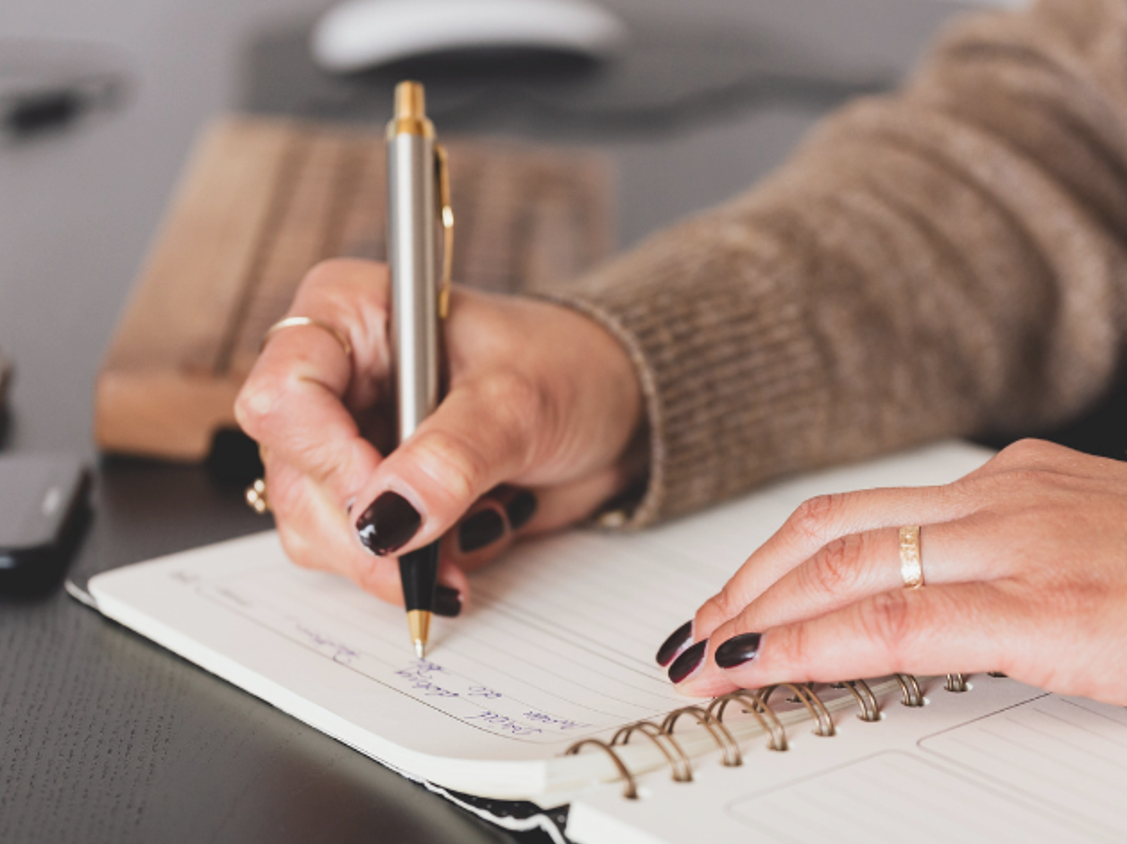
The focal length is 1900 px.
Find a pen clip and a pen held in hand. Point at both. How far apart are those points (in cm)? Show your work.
Pen clip: at (447, 226), depth ≈ 42.9 cm
Pen held in hand: at (414, 307), depth ≈ 42.4 cm
Offset in the image plane ≈ 2.0 cm
Depth offset = 42.9 - 42.4 = 0.5 cm
Straight-line distance = sqrt(offset in the image plane^2 + depth offset^2) = sqrt(2.0^2 + 0.5^2) = 2.1 cm
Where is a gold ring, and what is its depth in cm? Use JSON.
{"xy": [309, 323], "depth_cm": 43.2}
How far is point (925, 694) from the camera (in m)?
0.378
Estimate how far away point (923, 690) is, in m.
0.378
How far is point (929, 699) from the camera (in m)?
0.377
